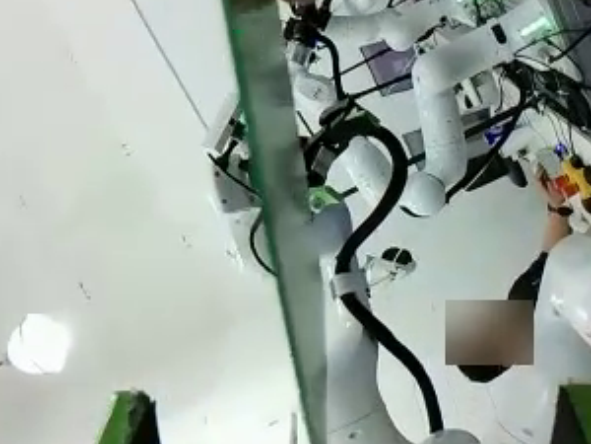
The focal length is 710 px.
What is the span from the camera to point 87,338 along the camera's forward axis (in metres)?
5.230

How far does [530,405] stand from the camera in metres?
0.761

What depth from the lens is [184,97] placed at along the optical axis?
186.80 inches

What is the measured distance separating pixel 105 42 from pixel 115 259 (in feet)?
5.115

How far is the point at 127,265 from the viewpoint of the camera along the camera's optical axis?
509.0 cm

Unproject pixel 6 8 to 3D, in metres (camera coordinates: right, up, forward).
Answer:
(-1.975, 1.428, 4.402)

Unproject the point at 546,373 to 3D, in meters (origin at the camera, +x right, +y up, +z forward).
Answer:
(0.285, -0.175, 0.762)

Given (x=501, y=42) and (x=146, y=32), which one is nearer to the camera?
(x=501, y=42)

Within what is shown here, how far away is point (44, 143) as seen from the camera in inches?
186.44

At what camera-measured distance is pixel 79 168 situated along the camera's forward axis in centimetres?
482.5

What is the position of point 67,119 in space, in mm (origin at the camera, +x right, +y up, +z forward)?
(-1580, 700, 4705)

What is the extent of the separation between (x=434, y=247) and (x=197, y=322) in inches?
72.65

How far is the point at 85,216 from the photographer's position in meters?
4.936

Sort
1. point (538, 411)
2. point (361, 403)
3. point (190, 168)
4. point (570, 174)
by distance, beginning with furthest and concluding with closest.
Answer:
1. point (190, 168)
2. point (570, 174)
3. point (361, 403)
4. point (538, 411)

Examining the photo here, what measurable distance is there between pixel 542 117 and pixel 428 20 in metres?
0.605

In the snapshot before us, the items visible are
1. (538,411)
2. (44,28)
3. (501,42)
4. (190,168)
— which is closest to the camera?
(538,411)

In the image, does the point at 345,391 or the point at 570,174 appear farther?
the point at 570,174

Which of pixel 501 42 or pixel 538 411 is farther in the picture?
pixel 501 42

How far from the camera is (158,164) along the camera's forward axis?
16.044 ft

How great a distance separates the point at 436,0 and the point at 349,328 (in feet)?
6.519

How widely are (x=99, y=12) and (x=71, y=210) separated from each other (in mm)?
1403

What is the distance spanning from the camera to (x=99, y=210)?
16.201ft

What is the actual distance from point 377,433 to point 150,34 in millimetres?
4195
